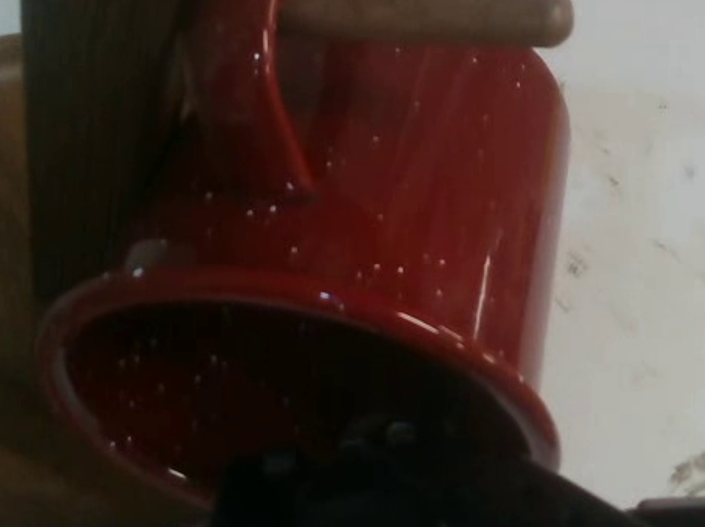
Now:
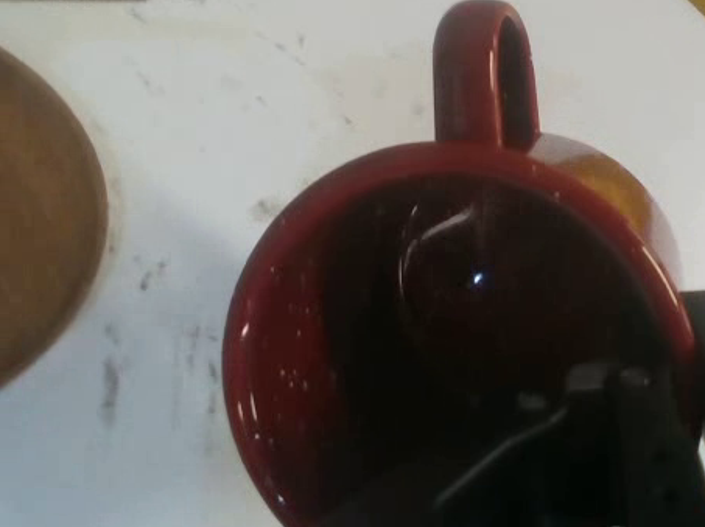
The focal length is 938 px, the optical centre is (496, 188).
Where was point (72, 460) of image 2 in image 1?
out of view
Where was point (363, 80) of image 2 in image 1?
[626, 125]
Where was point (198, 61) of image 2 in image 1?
hidden
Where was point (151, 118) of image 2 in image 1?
hidden
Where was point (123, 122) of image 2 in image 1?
hidden
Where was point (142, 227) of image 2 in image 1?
hidden
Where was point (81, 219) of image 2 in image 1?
hidden
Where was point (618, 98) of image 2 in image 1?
out of view
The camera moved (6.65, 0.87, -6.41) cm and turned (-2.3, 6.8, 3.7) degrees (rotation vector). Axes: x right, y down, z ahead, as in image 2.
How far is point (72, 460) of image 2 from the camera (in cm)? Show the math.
Match in image 1: out of view, so can't triangulate
Depth by eye ≈ 30.8 cm
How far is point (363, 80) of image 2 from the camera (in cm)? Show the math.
Match in image 1: (626, 125)
Lens distortion: small
Corrected for the turn = (626, 125) rotated by (2.3, -6.8, -3.7) degrees = (509, 83)
Disparity in x = 509 − 363 = 146 px
Pixels from centre = 509 − 496 = 13 px
Depth = (focal length × move right − pixels from centre × move ahead) / disparity = (938 × 6.65 − 13 × (-6.41)) / 146 = (6237.7 − (-83.33)) / 146 = 6321.03 / 146 = 43.3 cm
